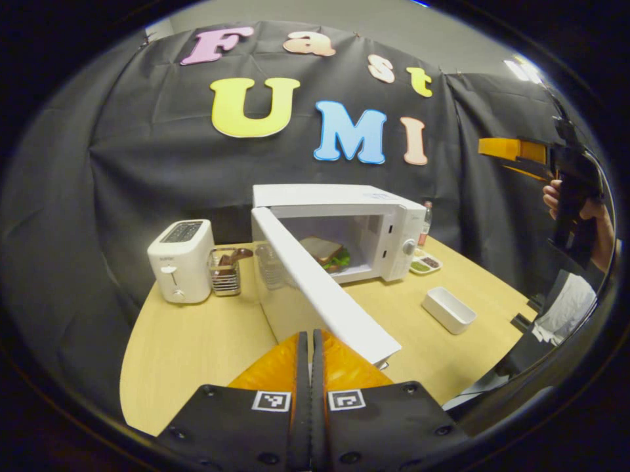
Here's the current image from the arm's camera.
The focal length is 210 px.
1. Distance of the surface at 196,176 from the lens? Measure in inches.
The camera is 24.5 inches from the surface at 196,176.
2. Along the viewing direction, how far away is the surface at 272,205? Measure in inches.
The camera is 16.1 inches from the surface at 272,205.
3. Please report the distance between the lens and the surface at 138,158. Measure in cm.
Its depth is about 49.3 centimetres.
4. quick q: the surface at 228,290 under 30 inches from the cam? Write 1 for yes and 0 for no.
1
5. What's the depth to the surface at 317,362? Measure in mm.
It's about 94 millimetres away.
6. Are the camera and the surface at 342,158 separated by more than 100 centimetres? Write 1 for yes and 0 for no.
0
